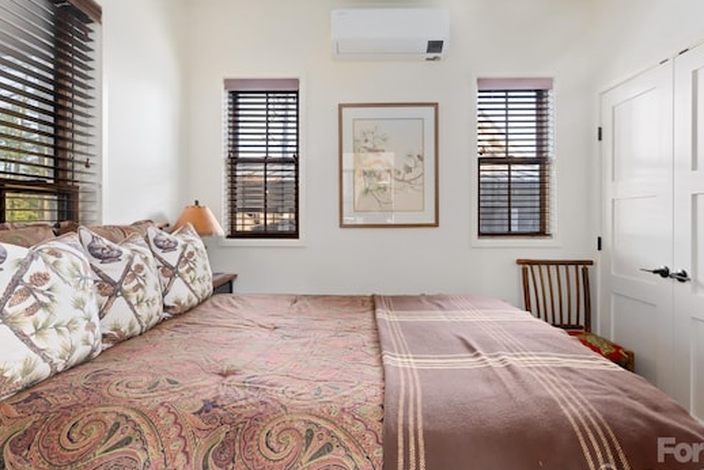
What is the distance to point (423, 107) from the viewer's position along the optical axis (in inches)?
119

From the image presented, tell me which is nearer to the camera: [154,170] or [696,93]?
[696,93]

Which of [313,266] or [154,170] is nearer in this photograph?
[154,170]

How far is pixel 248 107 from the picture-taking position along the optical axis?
3.20 meters

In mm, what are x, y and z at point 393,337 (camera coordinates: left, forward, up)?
(-157, 1517, -382)

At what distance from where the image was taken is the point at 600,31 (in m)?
2.84

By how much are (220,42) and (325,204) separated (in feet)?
4.80

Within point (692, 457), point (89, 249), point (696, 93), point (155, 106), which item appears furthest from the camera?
point (155, 106)

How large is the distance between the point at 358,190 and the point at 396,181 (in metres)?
0.30

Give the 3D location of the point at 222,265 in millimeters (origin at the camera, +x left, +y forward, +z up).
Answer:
(1005, 3187, -235)

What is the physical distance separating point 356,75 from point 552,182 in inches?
67.5

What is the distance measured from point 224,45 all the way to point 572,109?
8.79 ft

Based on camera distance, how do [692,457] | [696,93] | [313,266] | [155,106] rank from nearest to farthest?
[692,457] < [696,93] < [155,106] < [313,266]

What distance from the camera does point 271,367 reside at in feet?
3.99

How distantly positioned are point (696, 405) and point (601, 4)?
2.63 meters

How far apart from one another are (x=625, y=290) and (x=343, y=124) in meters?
2.26

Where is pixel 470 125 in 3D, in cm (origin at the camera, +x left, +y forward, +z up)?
(-91, 303, 83)

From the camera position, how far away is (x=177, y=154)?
117 inches

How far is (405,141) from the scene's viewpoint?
304cm

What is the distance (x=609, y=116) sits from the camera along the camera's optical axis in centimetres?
275

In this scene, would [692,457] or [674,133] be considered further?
[674,133]

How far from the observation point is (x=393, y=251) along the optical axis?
3122 millimetres

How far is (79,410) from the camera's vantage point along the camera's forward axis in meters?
0.98
